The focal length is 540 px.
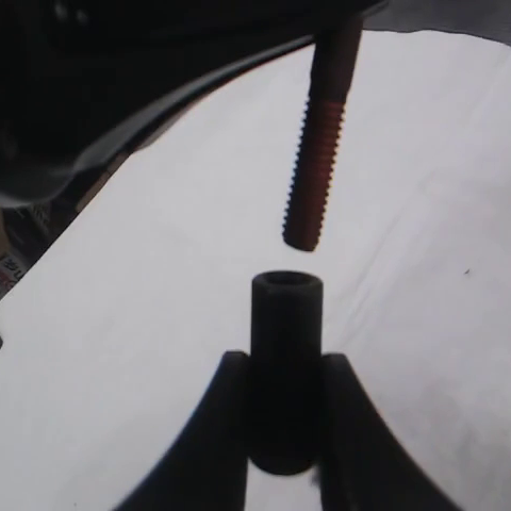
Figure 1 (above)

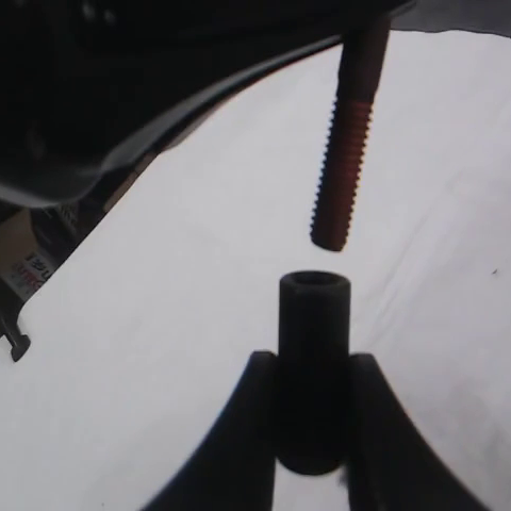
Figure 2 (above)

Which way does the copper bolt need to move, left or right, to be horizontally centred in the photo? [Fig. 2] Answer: Left
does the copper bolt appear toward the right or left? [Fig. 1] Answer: Right
